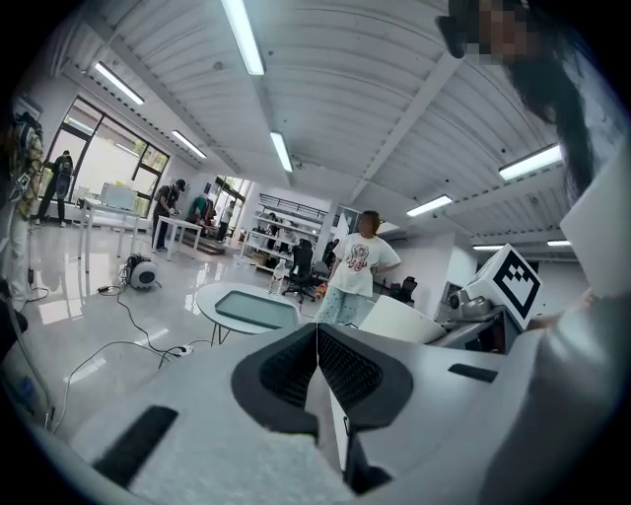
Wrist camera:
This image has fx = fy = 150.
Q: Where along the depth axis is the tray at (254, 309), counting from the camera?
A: approx. 0.60 m
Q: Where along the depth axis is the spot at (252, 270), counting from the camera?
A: approx. 3.49 m
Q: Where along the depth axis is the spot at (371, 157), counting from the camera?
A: approx. 2.32 m
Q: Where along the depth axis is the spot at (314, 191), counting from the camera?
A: approx. 4.44 m
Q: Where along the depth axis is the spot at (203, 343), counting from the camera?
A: approx. 0.93 m
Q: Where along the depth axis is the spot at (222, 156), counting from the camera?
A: approx. 3.32 m
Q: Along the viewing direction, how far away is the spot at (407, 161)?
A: approx. 2.05 m
